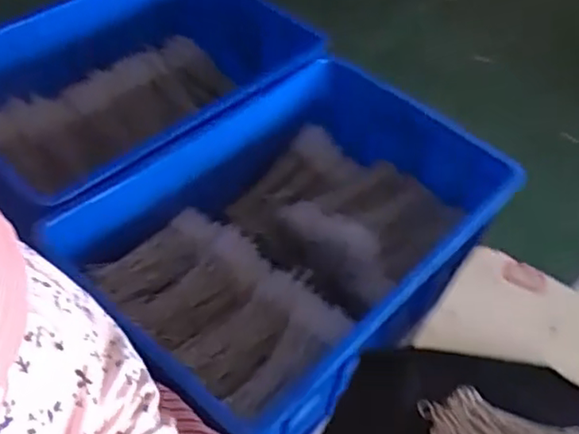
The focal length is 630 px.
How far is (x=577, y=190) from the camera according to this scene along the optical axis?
1715 mm

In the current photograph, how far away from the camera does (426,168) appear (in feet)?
3.569

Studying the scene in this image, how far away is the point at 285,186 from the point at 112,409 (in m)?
0.797

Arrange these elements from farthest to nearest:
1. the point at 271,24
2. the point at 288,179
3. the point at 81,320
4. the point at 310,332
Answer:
the point at 271,24 → the point at 288,179 → the point at 310,332 → the point at 81,320

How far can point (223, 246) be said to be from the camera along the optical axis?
92.4 cm

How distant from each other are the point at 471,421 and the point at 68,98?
1.014 m

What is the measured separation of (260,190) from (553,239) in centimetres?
100.7

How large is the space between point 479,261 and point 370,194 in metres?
0.527

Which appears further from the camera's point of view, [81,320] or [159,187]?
[159,187]

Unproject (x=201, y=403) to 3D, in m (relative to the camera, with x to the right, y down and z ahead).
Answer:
(-0.095, 0.199, 0.662)

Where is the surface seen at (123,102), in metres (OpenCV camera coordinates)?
(-0.315, -0.216, 1.194)

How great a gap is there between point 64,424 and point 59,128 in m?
0.955

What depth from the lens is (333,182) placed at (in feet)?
3.599

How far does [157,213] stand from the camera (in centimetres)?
95.4

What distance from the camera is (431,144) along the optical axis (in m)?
1.062

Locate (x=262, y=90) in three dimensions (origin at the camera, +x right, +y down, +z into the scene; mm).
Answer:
(-44, -204, 1020)

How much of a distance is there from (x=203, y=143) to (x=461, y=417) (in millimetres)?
607

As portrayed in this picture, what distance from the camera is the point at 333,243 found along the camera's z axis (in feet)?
3.149

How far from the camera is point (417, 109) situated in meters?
1.044

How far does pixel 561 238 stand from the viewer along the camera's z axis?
1.716m

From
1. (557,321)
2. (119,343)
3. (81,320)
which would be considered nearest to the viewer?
(81,320)

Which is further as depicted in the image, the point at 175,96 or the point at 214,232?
the point at 175,96
